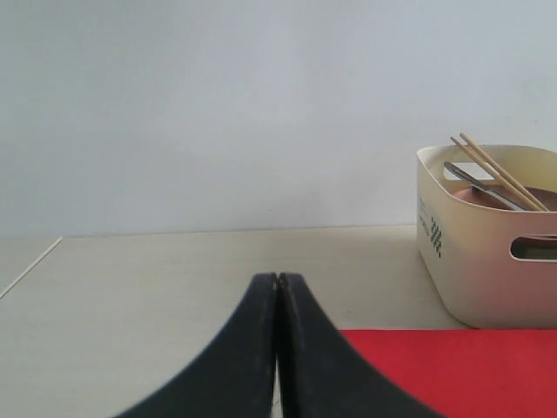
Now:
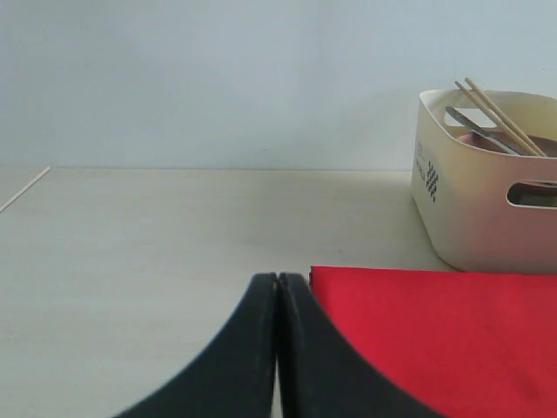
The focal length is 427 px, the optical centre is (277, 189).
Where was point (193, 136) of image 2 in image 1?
[200, 200]
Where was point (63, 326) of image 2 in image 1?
[73, 404]
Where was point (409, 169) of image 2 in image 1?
[413, 223]
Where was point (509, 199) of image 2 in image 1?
[513, 254]
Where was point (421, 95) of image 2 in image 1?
[418, 152]
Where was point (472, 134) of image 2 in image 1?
[471, 188]
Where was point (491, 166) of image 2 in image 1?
[491, 222]
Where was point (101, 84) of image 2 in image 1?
[111, 157]
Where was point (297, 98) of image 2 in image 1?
[299, 160]
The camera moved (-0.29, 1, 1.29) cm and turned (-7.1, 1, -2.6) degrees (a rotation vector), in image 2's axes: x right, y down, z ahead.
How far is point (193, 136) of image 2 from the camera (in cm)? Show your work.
In image 1: (200, 200)
Lens distortion: small
With the camera's turn undone = (200, 200) rotated by (7.1, -1, 2.6) degrees = (193, 143)
Parallax in y = 143 - 136 = 7 px, too small to triangulate
Estimated depth ≈ 67.5 cm
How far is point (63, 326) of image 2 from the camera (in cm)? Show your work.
In image 1: (73, 404)
Lens distortion: small
With the camera's turn undone = (73, 404) rotated by (7.1, -1, 2.6) degrees = (66, 334)
Parallax in y = 334 - 326 = 8 px, too small to triangulate
Estimated depth ≈ 39.1 cm
